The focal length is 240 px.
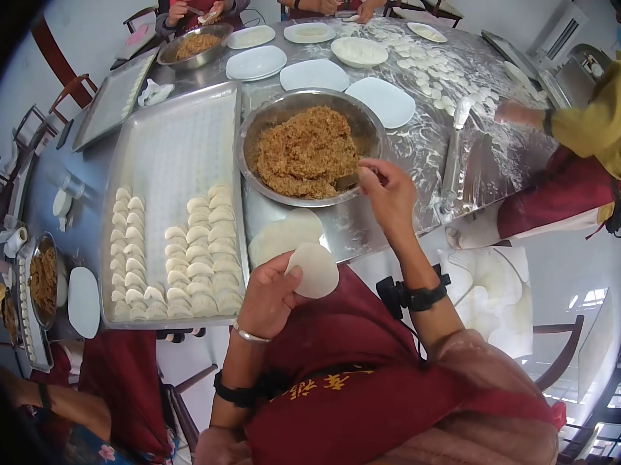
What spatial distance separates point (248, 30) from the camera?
0.651m

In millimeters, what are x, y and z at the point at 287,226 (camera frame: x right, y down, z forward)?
(-45, -11, 458)

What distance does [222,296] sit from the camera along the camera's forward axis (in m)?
0.408

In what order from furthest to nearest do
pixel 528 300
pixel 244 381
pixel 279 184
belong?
pixel 528 300, pixel 279 184, pixel 244 381

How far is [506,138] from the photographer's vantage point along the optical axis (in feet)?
1.786

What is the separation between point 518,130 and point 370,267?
88.0cm

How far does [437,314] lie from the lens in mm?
298

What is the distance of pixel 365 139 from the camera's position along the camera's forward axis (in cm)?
47.2

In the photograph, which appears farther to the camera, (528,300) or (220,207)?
(528,300)

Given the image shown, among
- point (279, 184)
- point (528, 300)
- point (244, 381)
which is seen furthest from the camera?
point (528, 300)

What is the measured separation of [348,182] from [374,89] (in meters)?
0.329

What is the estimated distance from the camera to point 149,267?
43.3 centimetres

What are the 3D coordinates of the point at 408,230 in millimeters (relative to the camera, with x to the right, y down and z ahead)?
(135, -3, 311)

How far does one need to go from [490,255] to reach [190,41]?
119.5 centimetres

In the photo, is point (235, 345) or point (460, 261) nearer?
point (235, 345)

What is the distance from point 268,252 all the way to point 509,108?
685 mm

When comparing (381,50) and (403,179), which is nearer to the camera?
(403,179)

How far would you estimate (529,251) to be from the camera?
3.031 ft

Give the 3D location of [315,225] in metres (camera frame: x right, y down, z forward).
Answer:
(0.009, -0.014, 0.462)

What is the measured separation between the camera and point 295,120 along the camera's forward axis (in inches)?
16.43

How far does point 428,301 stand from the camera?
301mm

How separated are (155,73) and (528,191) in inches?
54.31

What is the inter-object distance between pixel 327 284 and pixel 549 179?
72.1 cm
